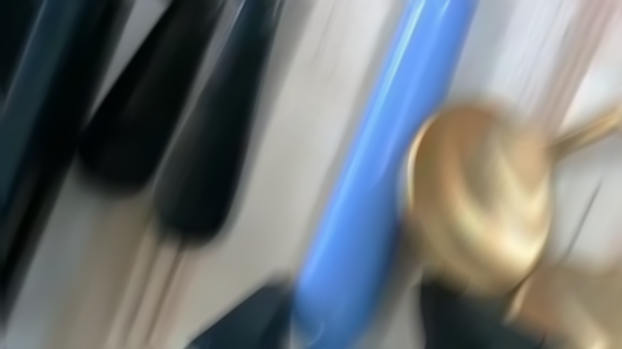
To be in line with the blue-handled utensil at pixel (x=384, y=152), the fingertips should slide four millimetres right.
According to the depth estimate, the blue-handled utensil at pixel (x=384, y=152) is ninety-six millimetres from the camera.
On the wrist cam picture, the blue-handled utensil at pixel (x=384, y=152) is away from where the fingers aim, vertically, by thirty-five millimetres up.
